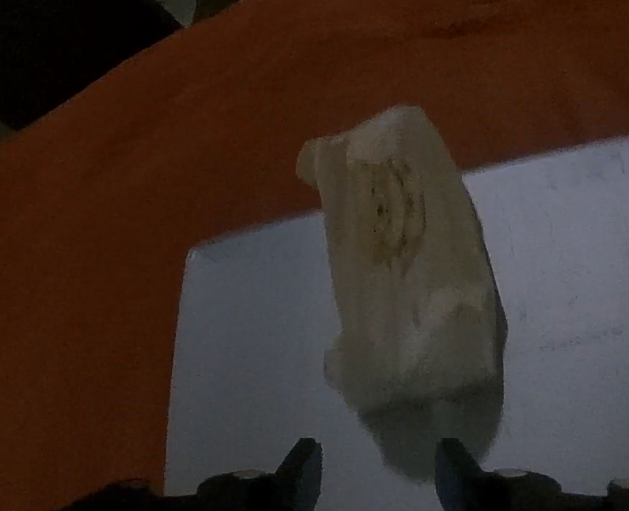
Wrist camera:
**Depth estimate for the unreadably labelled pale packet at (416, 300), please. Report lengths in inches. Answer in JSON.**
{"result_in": 9.1}

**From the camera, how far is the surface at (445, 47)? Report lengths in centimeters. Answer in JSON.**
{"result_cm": 41.4}

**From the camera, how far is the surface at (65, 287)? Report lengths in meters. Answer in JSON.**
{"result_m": 0.576}

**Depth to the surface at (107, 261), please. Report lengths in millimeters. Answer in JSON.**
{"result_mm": 543}

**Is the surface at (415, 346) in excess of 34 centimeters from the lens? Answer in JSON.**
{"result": false}

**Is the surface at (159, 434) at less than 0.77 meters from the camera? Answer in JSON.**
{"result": true}

